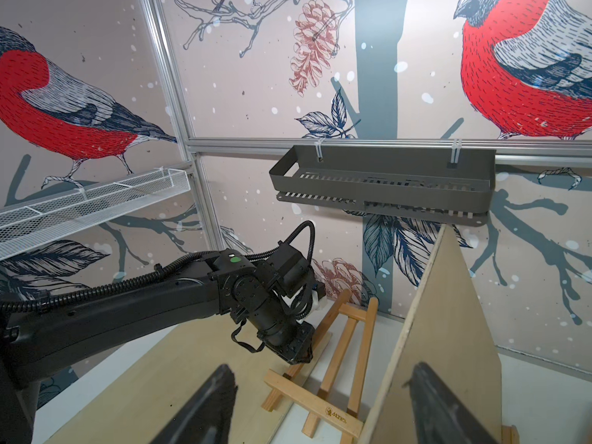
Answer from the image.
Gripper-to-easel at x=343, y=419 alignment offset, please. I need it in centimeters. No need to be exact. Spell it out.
Right: three centimetres, then down: thirty-four centimetres.

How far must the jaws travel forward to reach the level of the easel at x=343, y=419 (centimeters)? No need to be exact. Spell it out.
Seventeen centimetres.

